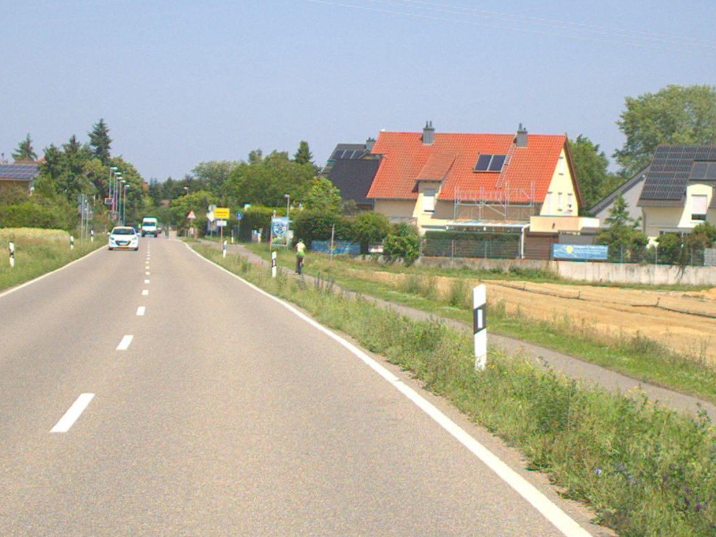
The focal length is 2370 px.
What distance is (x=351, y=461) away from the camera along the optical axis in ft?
51.8

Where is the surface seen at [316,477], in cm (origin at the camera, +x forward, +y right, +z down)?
(1473, -26, 130)

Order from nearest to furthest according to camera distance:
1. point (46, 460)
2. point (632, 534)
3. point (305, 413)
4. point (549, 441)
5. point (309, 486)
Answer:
point (632, 534)
point (309, 486)
point (46, 460)
point (549, 441)
point (305, 413)

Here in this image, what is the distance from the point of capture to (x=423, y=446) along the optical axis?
55.8 ft

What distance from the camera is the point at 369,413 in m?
19.9

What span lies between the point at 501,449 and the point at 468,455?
0.45 m

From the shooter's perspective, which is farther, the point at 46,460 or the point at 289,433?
the point at 289,433

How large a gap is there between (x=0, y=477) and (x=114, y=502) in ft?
4.65

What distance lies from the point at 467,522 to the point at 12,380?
36.7 feet

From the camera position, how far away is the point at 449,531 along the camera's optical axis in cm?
1232

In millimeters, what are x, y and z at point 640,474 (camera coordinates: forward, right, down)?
(12937, 1542, 1120)

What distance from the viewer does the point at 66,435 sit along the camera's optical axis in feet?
56.4

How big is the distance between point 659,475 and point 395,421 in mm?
5775

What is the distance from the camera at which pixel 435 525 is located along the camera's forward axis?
40.7 feet

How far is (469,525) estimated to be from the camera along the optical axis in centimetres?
1241

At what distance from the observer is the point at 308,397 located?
2168 centimetres

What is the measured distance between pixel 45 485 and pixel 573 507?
3.10 m

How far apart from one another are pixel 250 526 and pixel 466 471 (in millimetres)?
3386

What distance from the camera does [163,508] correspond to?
12.9 meters

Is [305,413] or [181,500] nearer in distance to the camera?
[181,500]

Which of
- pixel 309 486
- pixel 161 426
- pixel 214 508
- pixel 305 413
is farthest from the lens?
pixel 305 413

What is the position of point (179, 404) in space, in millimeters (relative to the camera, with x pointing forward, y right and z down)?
(20493, -1551, 1172)

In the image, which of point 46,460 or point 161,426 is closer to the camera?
point 46,460
